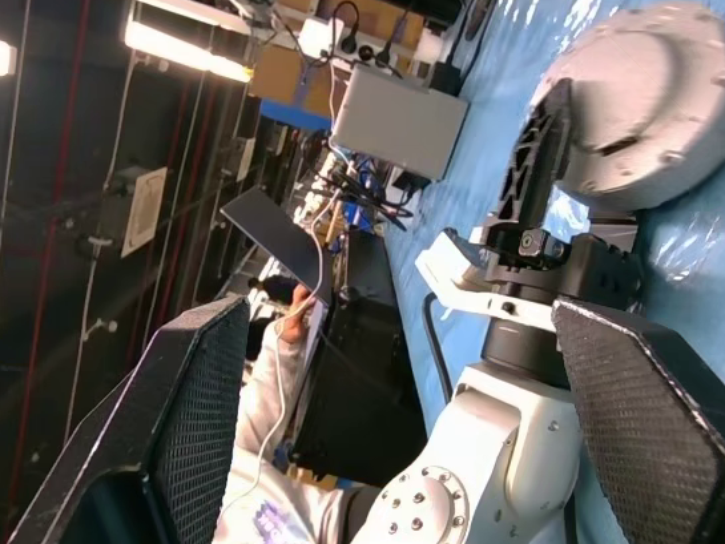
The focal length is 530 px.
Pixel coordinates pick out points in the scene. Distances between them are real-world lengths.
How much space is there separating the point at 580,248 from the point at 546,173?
0.03 meters

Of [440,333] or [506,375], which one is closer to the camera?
[506,375]

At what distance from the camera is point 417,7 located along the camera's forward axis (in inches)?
34.00

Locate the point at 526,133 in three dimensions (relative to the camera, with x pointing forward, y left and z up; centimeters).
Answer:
(22.3, -6.9, 5.8)

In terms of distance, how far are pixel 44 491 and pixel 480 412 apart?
177 mm

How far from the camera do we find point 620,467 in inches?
3.15

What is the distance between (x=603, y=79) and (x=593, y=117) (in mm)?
16

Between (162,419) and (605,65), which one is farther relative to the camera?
(605,65)

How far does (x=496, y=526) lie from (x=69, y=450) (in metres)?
0.17

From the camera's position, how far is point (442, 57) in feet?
2.97

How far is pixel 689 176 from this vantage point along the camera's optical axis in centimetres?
20.3

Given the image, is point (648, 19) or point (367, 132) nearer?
point (648, 19)

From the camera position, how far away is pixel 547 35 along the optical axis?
0.45 metres

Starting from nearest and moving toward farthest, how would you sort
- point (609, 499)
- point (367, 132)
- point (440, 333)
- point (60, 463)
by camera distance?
point (60, 463) < point (609, 499) < point (440, 333) < point (367, 132)

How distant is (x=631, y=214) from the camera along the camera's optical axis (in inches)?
9.07

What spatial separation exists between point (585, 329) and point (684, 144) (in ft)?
0.46

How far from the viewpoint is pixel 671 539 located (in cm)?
6.8

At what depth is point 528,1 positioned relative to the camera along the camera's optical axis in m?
0.55

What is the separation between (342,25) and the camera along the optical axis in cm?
85.2

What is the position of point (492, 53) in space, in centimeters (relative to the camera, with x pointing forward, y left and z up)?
(64.2, -15.9, 26.7)

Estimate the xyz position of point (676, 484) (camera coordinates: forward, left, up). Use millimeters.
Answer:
(67, -39, -27)

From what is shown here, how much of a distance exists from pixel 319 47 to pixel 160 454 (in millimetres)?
896

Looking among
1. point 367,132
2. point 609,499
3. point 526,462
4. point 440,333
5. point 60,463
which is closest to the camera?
point 60,463
